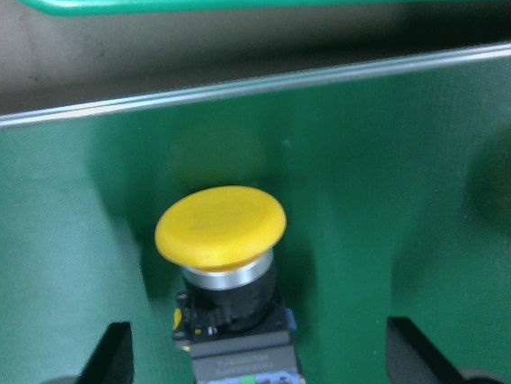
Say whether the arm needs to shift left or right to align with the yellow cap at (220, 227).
Pretty sure it's left.
